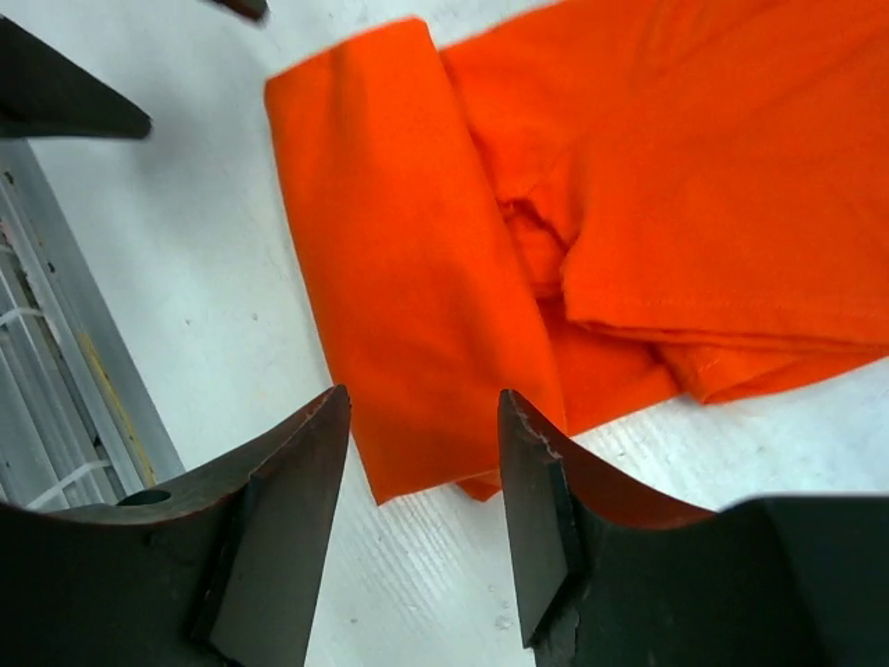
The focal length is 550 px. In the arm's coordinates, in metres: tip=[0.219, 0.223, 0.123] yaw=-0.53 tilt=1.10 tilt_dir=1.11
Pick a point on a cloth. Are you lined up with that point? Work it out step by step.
Cloth: at (603, 209)
Where the gripper would land if it went straight down: (453, 419)
Error right in the image ≈ 0.065 m
Error up in the image ≈ 0.094 m
Image right, in the arm's axes = (cos(yaw), sin(yaw)) = (cos(-0.53), sin(-0.53)) = (0.863, -0.506)
Image up, in the arm's axes = (-sin(yaw), cos(yaw)) = (0.506, 0.863)
Move = error right × image right + error up × image up = 0.065 × (0.863, -0.506) + 0.094 × (0.506, 0.863) = (0.104, 0.048) m
Goal = tip + move = (0.219, 0.223) + (0.104, 0.048) = (0.323, 0.271) m
Distance to move = √(0.104² + 0.048²) = 0.115 m
Lined up (within 0.02 m)? 0.115 ≥ 0.02, so no
